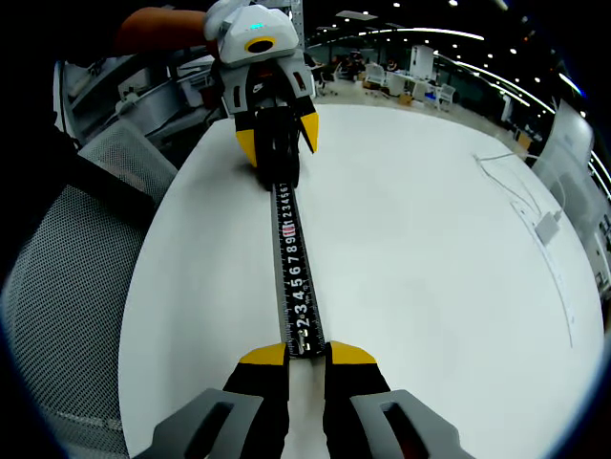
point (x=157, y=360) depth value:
4.4 inches
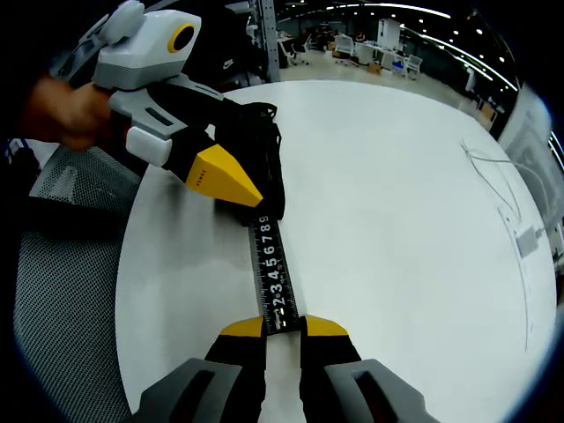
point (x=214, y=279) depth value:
5.7 inches
